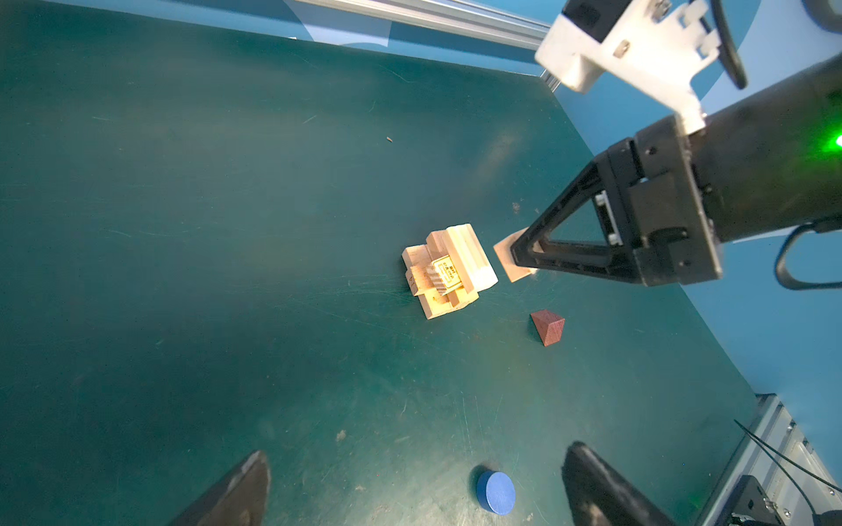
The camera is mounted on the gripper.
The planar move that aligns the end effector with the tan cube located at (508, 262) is 2.8 inches right and 0.3 inches up.
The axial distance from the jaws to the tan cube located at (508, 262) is 5.5 inches.
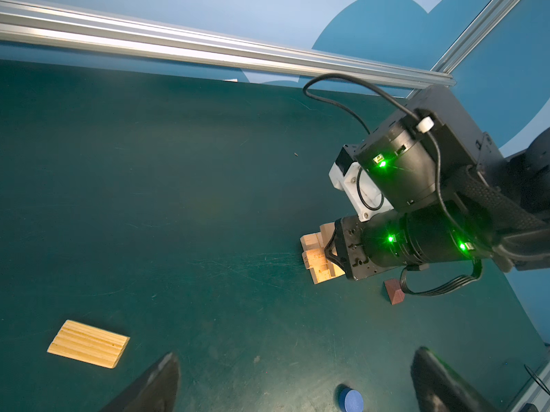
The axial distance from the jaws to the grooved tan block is 4.1 inches.
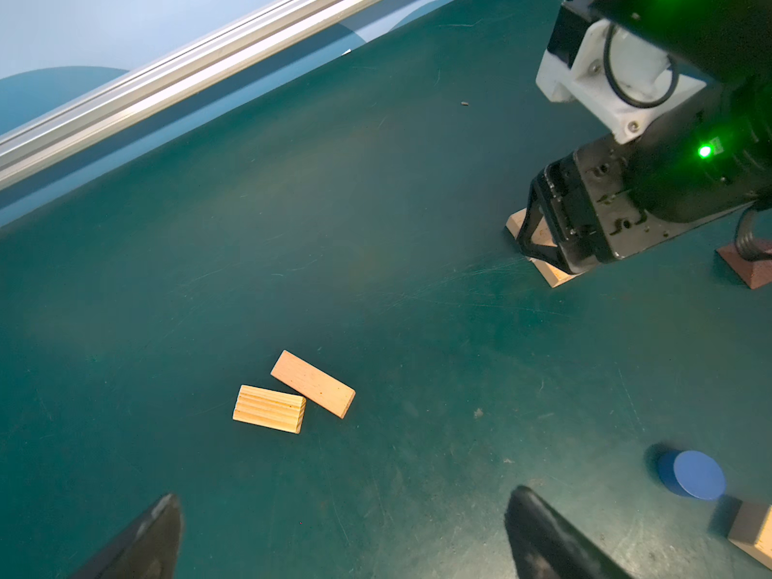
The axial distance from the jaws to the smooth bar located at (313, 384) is 6.8 inches.
